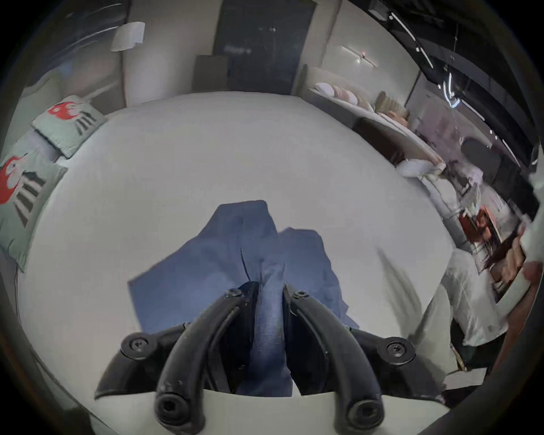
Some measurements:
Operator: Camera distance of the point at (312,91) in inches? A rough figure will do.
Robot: ~82 in.
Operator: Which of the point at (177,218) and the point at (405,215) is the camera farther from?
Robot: The point at (405,215).
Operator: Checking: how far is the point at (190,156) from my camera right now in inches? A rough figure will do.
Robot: ~14 in.
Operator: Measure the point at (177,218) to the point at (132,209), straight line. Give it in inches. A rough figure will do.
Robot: ~4 in.
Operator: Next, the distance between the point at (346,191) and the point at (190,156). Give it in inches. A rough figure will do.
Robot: ~16 in.
